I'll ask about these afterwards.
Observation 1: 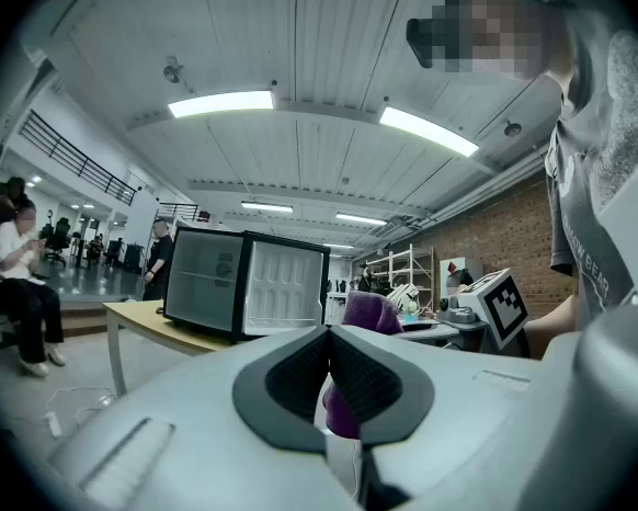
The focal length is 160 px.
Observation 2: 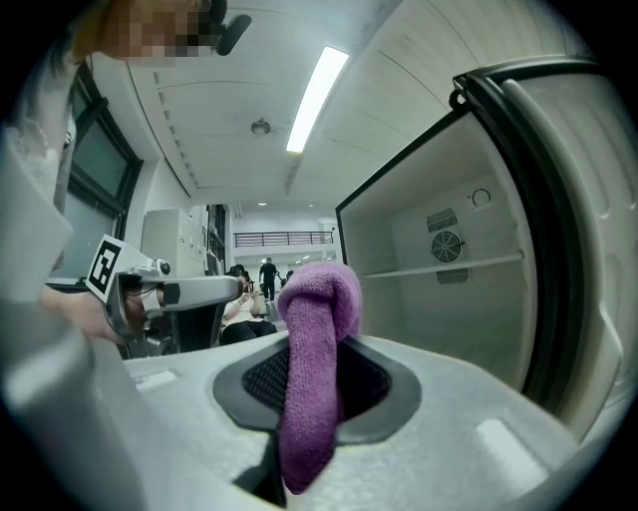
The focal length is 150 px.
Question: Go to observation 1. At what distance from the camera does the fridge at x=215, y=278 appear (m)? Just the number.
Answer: 0.9

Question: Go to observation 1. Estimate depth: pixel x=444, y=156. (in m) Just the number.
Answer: 1.7

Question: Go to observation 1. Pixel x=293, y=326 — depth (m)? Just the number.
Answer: 0.7

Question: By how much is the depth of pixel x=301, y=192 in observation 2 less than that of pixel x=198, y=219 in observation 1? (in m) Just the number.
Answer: 1.5

